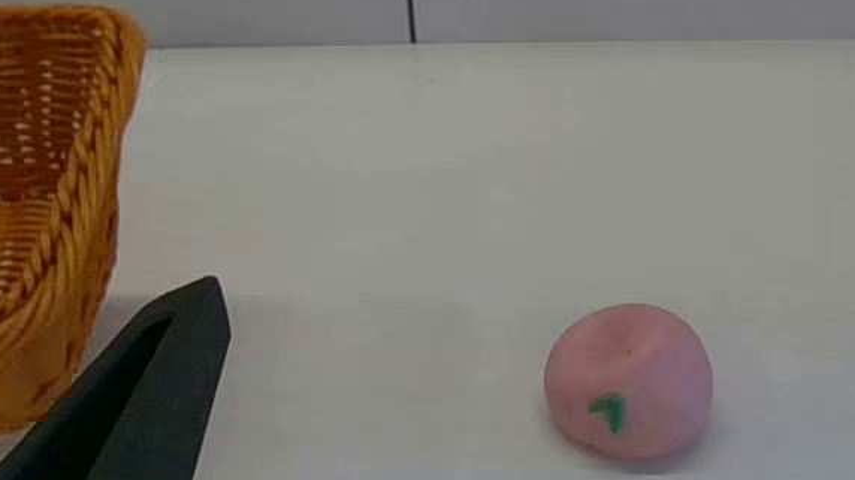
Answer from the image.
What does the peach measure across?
6.3 centimeters
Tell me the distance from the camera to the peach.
34.7 centimeters
